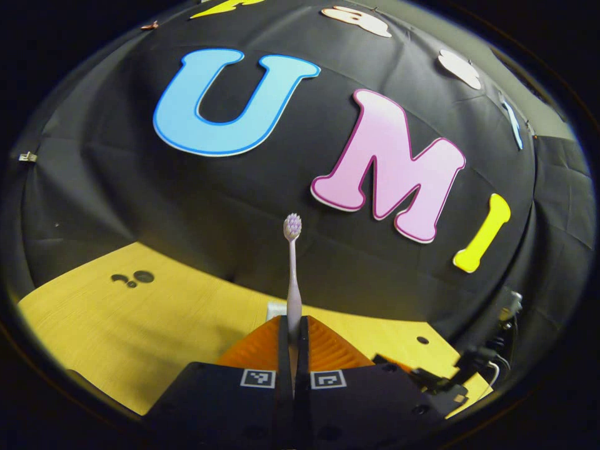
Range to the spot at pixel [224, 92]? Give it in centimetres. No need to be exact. 29
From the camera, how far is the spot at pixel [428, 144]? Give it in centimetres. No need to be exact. 35
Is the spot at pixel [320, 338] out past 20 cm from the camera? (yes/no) No.
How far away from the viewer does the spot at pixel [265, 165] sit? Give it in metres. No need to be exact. 0.36
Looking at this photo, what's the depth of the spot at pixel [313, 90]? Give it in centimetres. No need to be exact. 31
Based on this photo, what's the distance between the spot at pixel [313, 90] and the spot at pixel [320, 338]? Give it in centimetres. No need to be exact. 43
